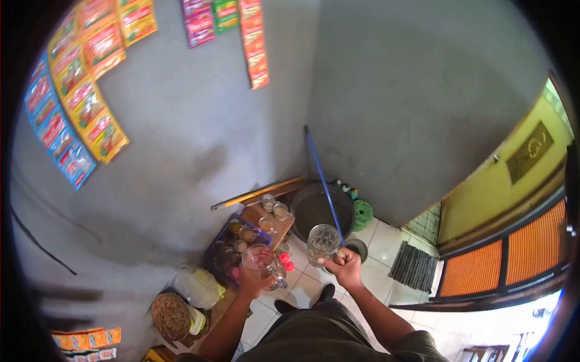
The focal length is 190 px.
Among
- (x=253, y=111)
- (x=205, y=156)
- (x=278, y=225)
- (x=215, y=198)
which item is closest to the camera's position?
(x=205, y=156)

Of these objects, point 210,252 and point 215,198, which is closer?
point 215,198

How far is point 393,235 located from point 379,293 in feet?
1.92

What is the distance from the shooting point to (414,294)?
1301 millimetres

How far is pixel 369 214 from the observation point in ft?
5.05

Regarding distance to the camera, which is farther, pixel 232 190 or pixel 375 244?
pixel 375 244

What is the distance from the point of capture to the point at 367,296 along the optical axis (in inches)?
14.57

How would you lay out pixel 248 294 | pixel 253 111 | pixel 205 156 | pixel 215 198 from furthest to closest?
pixel 215 198
pixel 253 111
pixel 205 156
pixel 248 294

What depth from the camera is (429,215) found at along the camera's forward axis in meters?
1.80

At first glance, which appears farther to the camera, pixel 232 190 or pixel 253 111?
pixel 232 190

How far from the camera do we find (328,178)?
5.217 feet

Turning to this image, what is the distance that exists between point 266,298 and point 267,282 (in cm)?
111.5

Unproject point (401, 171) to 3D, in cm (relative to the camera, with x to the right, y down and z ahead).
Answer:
(74.4, -10.6, 115.1)

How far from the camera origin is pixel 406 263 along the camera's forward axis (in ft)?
4.87

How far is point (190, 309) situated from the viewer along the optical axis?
0.70 m

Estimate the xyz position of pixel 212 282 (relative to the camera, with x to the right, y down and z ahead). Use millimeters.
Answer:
(-392, 454, 730)

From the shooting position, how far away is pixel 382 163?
119.1cm

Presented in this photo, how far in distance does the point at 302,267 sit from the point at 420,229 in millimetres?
1342

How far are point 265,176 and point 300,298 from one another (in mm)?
1012

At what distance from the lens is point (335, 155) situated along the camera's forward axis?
1392 millimetres

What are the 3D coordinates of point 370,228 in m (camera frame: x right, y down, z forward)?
(0.717, 0.393, 1.623)

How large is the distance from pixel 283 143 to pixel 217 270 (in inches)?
34.04

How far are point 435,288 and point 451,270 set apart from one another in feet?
0.84
